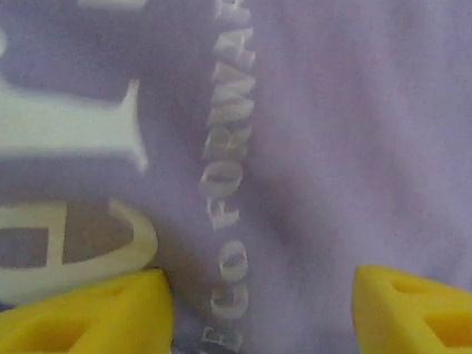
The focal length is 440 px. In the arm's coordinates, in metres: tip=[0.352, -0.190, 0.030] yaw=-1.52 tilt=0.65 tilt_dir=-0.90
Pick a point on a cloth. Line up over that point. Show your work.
Cloth: pixel (254, 77)
Going straight down, the gripper lands at: (235, 274)
Error right in the picture ≈ 0.004 m
Error up in the picture ≈ 0.045 m
Picture right, in the arm's axes = (cos(yaw), sin(yaw)) = (cos(-1.52), sin(-1.52)) = (0.051, -0.999)
Picture up, in the arm's axes = (-sin(yaw), cos(yaw)) = (0.999, 0.051)
Move = error right × picture right + error up × picture up = 0.004 × (0.051, -0.999) + 0.045 × (0.999, 0.051) = (0.045, -0.002) m
Target = tip + move = (0.352, -0.190) + (0.045, -0.002) = (0.397, -0.192) m
Length of the move = √(0.045² + (-0.002)²) = 0.045 m
Lined up before the move (within 0.02 m)? 0.045 ≥ 0.02, so no
